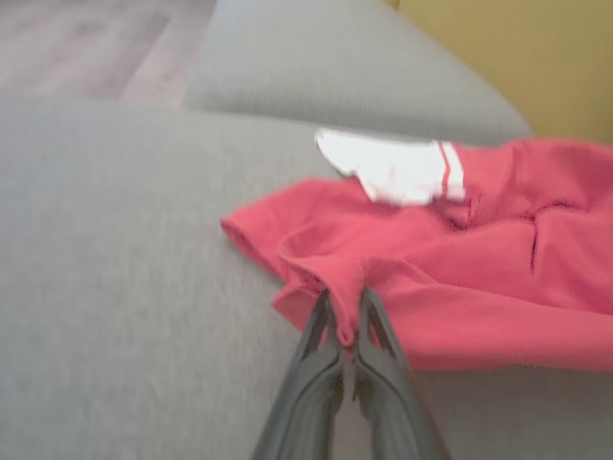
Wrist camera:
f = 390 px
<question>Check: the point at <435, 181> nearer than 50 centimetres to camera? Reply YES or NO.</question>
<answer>YES</answer>
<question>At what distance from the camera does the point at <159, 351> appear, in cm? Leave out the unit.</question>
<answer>16</answer>
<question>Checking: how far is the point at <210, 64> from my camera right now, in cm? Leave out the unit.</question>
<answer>58</answer>
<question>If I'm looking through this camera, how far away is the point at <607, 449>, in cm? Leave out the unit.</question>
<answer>15</answer>
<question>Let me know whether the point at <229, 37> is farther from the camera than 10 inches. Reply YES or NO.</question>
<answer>YES</answer>
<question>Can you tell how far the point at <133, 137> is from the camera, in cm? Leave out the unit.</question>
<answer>30</answer>
